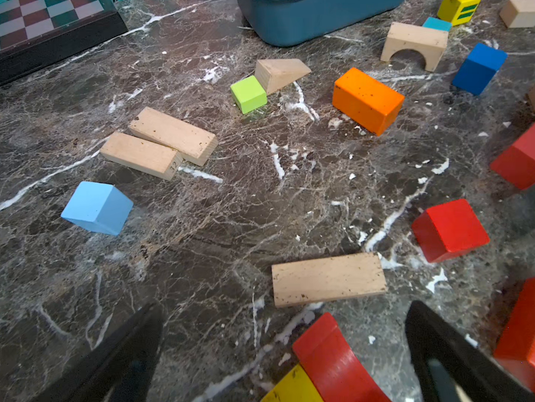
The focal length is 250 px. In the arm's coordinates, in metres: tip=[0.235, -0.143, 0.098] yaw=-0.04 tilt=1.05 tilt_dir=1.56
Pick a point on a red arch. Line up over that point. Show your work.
Red arch: at (329, 358)
Where the gripper would land: (289, 329)
Error right in the picture ≈ 0.023 m
Error up in the picture ≈ -0.015 m
Picture right, in the arm's axes = (cos(yaw), sin(yaw)) = (cos(-0.04), sin(-0.04)) = (0.999, -0.040)
Picture up, in the arm's axes = (-sin(yaw), cos(yaw)) = (0.040, 0.999)
Move = error right · picture right + error up · picture up = 0.023 · (0.999, -0.040) + (-0.015) · (0.040, 0.999) = (0.022, -0.016) m
Target = tip + move = (0.235, -0.143) + (0.022, -0.016) = (0.257, -0.159) m
Distance to move = √(0.022² + (-0.016)²) = 0.027 m
Already lined up (within 0.02 m)? 0.027 ≥ 0.02, so no
